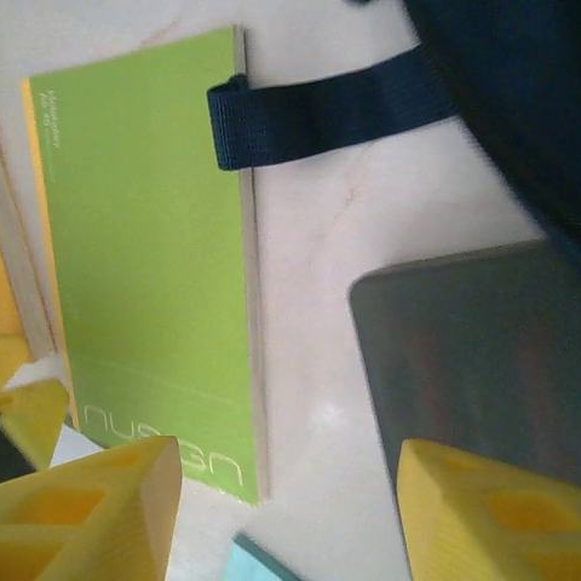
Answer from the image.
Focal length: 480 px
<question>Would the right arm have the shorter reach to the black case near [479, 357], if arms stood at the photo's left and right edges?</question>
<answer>Yes.</answer>
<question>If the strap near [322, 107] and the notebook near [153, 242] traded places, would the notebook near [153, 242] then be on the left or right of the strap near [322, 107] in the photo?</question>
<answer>Right.</answer>
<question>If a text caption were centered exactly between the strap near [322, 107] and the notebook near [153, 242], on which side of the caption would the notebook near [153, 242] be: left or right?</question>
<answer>Left.</answer>
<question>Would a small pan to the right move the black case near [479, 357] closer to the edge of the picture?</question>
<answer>No.</answer>
